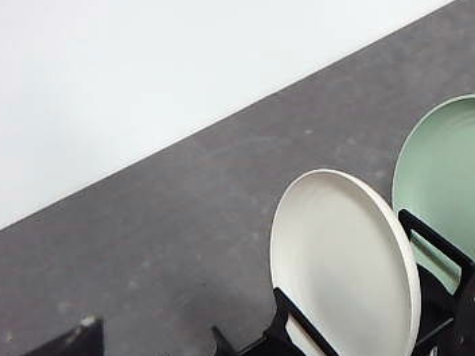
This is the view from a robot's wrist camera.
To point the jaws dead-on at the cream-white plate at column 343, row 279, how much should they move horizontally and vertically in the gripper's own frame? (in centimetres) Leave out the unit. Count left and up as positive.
-2.9, -18.4
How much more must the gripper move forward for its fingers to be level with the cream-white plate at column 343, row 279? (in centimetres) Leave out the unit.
39.2
